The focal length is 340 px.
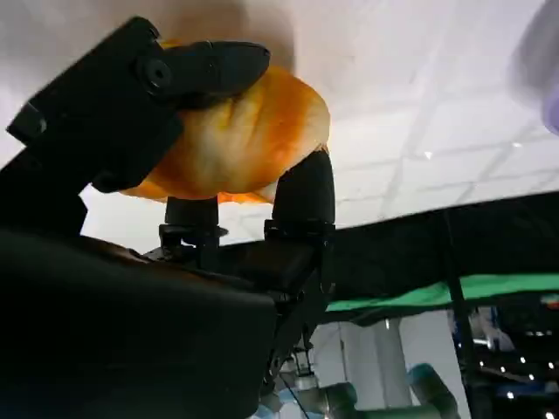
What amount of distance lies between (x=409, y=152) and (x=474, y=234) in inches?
19.62

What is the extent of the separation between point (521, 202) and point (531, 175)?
40.1cm

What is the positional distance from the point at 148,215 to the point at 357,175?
0.216 metres

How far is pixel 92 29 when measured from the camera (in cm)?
14.0

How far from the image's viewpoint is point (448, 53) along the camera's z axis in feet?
0.552

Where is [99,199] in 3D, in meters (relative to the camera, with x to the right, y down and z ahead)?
(-0.172, -0.013, 0.324)

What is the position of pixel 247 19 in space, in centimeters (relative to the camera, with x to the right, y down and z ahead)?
(-1.4, -8.2, 14.4)

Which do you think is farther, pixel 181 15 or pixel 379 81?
pixel 379 81

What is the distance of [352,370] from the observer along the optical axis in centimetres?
134.3

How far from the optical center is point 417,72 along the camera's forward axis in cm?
18.0

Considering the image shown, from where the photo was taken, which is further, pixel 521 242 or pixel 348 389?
pixel 348 389

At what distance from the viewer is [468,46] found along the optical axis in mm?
164

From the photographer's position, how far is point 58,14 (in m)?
0.132

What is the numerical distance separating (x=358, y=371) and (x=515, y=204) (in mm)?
932

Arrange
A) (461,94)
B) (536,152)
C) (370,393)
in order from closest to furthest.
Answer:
(461,94), (536,152), (370,393)

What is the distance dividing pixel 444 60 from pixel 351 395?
1088mm

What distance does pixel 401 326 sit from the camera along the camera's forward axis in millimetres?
1351

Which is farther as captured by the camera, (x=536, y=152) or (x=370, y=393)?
(x=370, y=393)

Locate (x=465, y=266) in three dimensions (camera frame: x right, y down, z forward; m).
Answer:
(0.360, 0.105, 0.658)

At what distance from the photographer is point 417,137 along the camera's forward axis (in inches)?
9.75

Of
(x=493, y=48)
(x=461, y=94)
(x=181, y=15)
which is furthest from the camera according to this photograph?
(x=461, y=94)

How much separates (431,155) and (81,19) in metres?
0.252

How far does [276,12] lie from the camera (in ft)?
0.465
